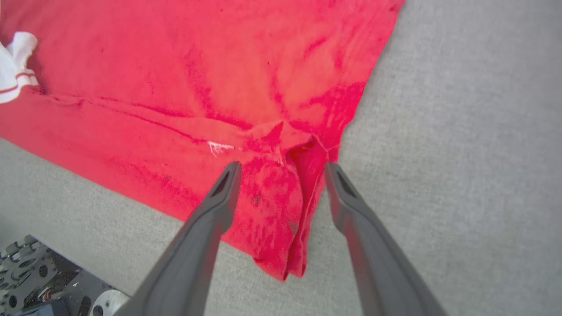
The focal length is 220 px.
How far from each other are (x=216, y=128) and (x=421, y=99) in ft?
0.493

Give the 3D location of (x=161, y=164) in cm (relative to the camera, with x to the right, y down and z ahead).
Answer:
(-9.0, 0.8, 16.3)

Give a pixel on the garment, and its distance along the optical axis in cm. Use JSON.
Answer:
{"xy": [175, 66], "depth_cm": 18.0}

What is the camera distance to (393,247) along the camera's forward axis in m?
0.064

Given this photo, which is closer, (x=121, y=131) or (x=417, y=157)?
(x=417, y=157)

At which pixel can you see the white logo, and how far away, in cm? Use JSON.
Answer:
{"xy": [217, 147], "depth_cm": 15.8}

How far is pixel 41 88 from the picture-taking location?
7.99 inches

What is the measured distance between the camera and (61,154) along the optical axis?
18.0 centimetres

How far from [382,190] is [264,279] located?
10.5cm

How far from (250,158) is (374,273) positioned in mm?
108

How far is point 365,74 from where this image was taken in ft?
0.508

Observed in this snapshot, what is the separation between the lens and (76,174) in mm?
190

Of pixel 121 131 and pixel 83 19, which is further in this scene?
pixel 83 19

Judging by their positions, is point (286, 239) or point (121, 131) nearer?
point (286, 239)

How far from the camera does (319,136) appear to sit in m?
0.150

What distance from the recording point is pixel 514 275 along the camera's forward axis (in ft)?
0.426

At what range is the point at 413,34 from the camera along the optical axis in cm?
16.0

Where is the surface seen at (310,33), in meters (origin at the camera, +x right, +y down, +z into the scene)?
(0.024, -0.094, 0.166)

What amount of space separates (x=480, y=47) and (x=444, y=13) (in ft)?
0.123
